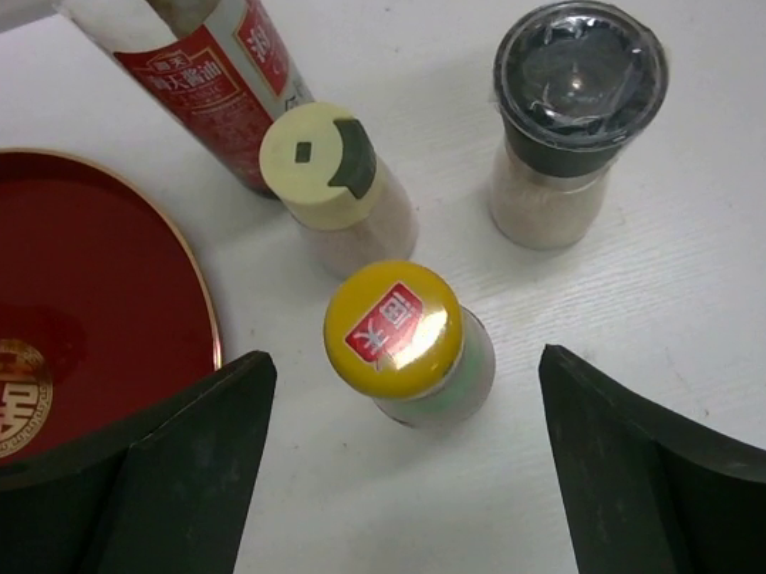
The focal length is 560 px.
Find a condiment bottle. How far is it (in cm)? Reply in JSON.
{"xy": [404, 344], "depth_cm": 12.8}
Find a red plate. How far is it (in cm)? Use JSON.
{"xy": [91, 323], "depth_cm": 33.8}
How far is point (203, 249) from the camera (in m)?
0.345
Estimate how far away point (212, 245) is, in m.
0.345
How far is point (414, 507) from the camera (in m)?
0.301
